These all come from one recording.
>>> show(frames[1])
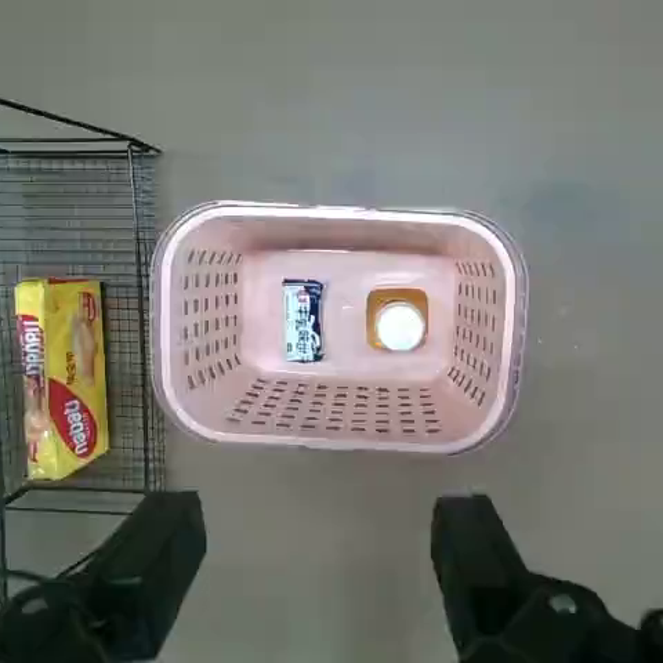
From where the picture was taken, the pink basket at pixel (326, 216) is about 42 cm away.
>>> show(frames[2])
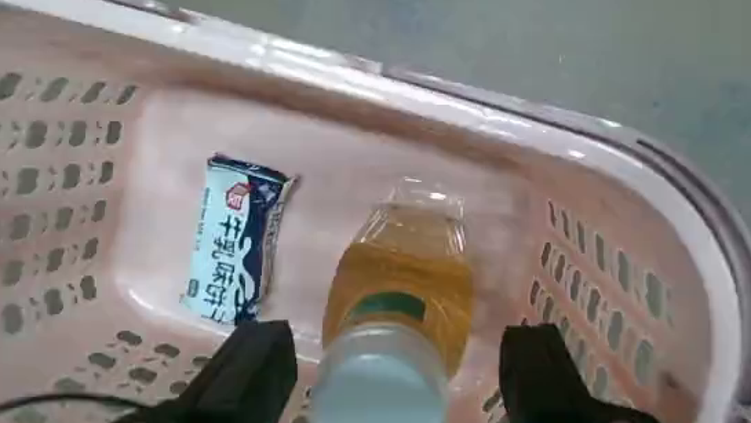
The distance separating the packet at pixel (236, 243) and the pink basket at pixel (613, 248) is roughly 19 cm.
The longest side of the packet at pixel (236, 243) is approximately 9 cm.
